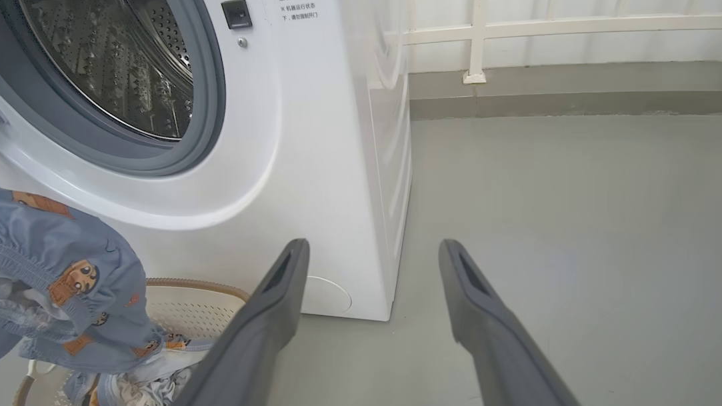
Camera distance of the spot at pixel (201,266) (centimeters)? Just the number.
48.9

Is the spot at pixel (365,61) further away from the camera than the spot at pixel (17,395)?
no

I'd like the distance from the camera to the spot at pixel (380,99). In centimeters, please. Just the number.
36.3

How far apart, point to point, are the spot at pixel (224,115) and the spot at pixel (365,61) (centimeters)? Just the number.
15.3

The spot at pixel (441,206) and the spot at pixel (380,99): distance (centimeters)? Just the number.
38.5

Check which of the spot at pixel (475,217) and the spot at pixel (224,115) is farther from the camera.
spot at pixel (475,217)

Looking at this photo, what's the depth of the spot at pixel (441,206) (centimeters)? Just the number.
69.6

